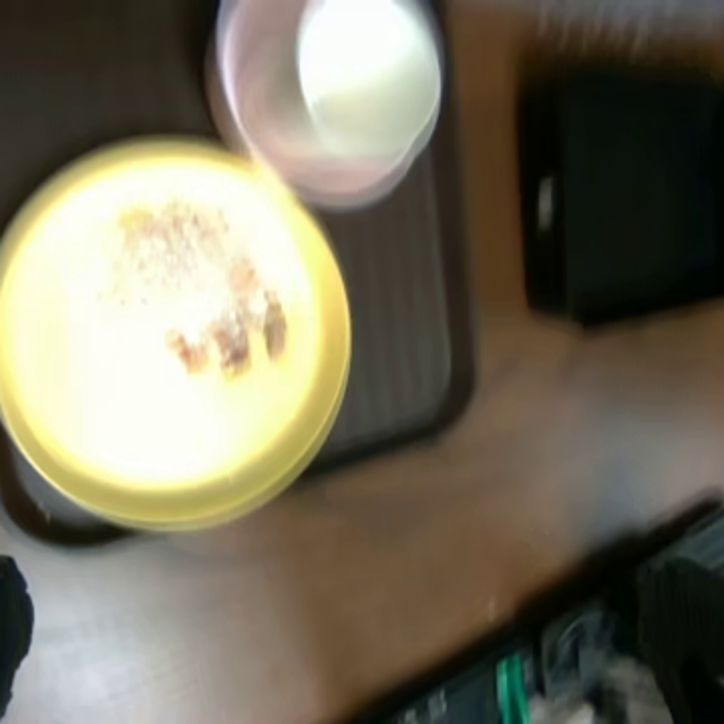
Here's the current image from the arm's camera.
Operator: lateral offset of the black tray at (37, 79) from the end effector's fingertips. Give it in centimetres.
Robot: Left: 13.0 centimetres
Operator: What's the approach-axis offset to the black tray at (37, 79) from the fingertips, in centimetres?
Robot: ~24.2 centimetres
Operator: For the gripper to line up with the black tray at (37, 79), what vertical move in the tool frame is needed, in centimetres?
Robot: Up: 5.9 centimetres
